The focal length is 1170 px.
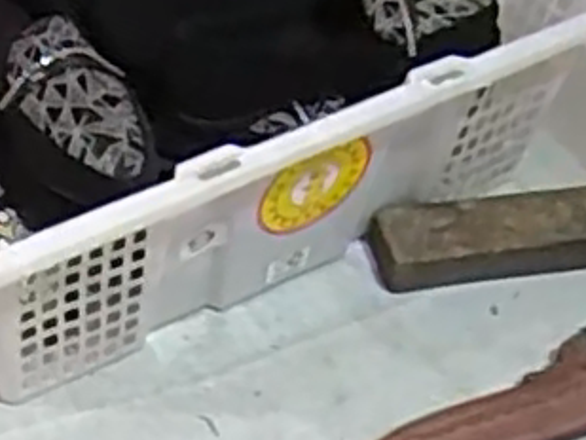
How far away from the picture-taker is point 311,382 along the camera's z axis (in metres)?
0.75

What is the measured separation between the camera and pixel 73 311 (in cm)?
67.4

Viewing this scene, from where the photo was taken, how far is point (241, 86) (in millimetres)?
768

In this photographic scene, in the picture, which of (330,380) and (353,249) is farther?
(353,249)

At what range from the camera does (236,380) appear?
74.6 centimetres

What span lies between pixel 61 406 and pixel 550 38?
37.2 cm

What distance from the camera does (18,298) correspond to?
0.64 metres

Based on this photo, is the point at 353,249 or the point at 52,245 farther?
the point at 353,249

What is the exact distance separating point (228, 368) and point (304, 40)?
8.46 inches

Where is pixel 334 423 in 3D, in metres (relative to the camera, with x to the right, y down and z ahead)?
(0.024, 0.124, 0.726)

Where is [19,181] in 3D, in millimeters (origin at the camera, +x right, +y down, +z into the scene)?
(-175, -25, 738)

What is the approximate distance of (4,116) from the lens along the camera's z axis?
0.74m

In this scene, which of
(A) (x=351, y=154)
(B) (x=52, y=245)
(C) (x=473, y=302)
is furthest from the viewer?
(C) (x=473, y=302)

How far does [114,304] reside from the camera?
69.0cm

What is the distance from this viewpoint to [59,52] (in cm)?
70.1

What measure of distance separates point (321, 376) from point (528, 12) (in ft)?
0.94

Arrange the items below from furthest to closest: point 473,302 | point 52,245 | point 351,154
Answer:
point 473,302
point 351,154
point 52,245

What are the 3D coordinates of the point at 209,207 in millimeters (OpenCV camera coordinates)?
(-48, -7, 669)

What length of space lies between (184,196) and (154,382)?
153 mm

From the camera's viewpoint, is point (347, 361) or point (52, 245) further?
point (347, 361)

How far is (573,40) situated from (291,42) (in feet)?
0.56

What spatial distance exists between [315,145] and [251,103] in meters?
0.12

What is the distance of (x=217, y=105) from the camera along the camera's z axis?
0.78 meters
